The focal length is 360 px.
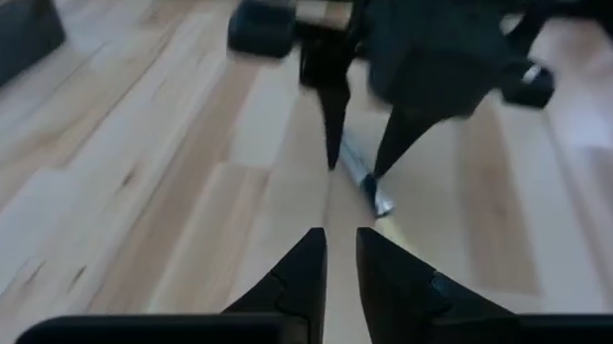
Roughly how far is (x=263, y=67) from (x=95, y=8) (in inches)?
10.27

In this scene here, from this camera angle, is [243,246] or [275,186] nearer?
[243,246]

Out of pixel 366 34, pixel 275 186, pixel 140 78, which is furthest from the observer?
pixel 140 78

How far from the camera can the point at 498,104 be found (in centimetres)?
31.1

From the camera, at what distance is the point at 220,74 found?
13.56 inches

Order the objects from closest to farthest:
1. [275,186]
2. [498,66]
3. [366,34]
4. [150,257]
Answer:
[498,66] < [366,34] < [150,257] < [275,186]

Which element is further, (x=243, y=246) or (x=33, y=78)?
(x=33, y=78)

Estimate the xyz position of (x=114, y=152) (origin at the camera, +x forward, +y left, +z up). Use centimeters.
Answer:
(27.6, 15.0, 1.5)

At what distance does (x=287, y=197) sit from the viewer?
24.5 centimetres

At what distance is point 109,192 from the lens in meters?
0.25

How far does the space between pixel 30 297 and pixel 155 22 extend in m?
0.33

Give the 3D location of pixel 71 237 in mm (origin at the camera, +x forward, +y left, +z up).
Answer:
(225, 151, -42)

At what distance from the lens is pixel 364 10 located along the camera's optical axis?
18.1 cm

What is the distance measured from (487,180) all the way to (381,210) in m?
0.08

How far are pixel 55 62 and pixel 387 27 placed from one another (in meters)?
0.36

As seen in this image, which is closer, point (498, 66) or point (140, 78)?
point (498, 66)

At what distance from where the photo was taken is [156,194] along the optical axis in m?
0.25

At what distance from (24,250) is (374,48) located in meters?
0.24

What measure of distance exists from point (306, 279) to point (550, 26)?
47.3cm

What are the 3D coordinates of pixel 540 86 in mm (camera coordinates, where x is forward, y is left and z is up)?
(189, -125, 46)

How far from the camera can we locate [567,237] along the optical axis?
0.722 feet

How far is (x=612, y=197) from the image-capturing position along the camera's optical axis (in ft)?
0.79

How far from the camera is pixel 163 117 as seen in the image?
0.996ft
